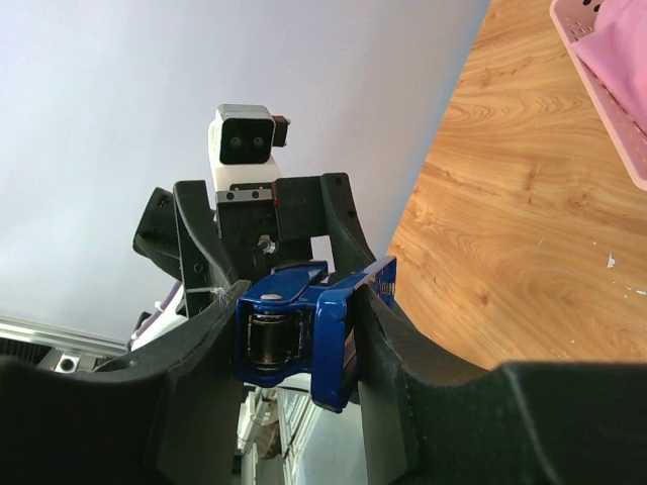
Out of the surface at <385, 208> and the surface at <564, 223>, closest to the camera is the surface at <564, 223>.
Out of the surface at <144, 235> and the surface at <173, 427>, closest to the camera is the surface at <173, 427>.
Out of the surface at <111, 68> and the surface at <369, 223>, closest to the camera is the surface at <111, 68>.
A straight line from the surface at <564, 223> to the surface at <173, 427> would be 48.5cm long.
